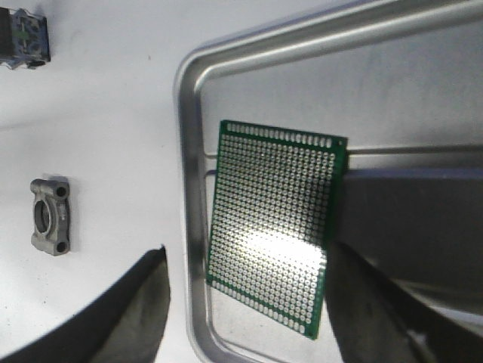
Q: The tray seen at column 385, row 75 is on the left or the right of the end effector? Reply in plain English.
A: That's right.
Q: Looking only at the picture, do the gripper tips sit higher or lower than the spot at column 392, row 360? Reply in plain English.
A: The gripper tips are higher in the picture.
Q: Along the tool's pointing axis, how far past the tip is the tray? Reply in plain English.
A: The tray is 0.029 m ahead.
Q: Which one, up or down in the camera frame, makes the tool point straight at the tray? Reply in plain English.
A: Move the hand up.
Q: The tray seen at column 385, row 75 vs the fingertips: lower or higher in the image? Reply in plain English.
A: The tray seen at column 385, row 75 is higher in the image.
